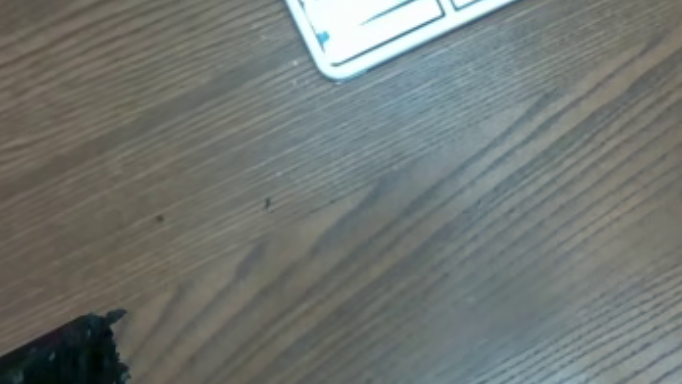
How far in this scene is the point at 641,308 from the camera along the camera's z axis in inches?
13.48

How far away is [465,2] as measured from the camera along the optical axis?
1.084ft

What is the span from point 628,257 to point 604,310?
0.106 feet

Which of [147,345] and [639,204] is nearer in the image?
[639,204]

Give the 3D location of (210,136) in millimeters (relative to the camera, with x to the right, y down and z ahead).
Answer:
(-69, -31, 358)

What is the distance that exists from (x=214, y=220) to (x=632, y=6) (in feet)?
0.862

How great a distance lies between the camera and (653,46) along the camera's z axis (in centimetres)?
33.7

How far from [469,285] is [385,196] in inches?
2.64

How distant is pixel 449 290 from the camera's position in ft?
1.151

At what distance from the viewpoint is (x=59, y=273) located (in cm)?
36.7

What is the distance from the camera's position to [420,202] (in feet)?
1.151

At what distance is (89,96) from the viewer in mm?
363

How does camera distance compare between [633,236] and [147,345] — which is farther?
[147,345]

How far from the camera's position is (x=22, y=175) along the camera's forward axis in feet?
1.205

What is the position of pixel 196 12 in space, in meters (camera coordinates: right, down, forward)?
(-0.078, -0.099, 0.357)

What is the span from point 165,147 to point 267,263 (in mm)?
83

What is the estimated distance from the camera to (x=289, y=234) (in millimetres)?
357

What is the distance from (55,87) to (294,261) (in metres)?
0.160

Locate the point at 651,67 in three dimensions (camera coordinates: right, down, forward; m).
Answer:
(0.177, -0.070, 0.337)

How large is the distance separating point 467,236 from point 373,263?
54mm
